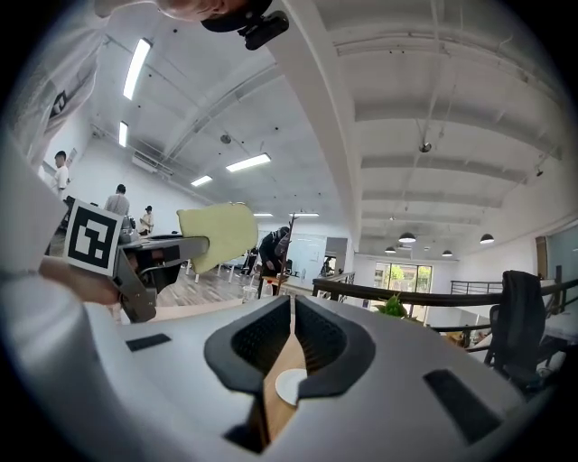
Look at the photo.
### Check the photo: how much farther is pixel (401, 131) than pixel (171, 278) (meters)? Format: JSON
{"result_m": 1.72}

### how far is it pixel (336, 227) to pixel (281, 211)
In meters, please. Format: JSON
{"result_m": 2.86}

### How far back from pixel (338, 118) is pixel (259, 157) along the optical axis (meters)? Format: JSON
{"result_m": 1.52}

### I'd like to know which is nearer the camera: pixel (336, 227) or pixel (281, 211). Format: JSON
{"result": "pixel (336, 227)"}

